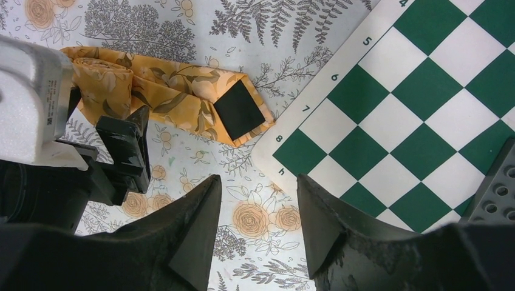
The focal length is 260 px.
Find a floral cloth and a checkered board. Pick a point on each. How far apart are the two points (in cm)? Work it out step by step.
Floral cloth: pixel (126, 81), depth ≈ 23.7 cm
Checkered board: pixel (396, 127), depth ≈ 22.4 cm
Difference in the image plane ≈ 24.2 cm
Depth difference = 23.7 − 22.4 = 1.3 cm
Straight-line distance = √(difference in the image plane² + depth difference²) = √(24.2² + 1.3²) = 24.2 cm
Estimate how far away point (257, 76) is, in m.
0.245
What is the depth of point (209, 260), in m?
0.118
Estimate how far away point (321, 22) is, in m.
0.221
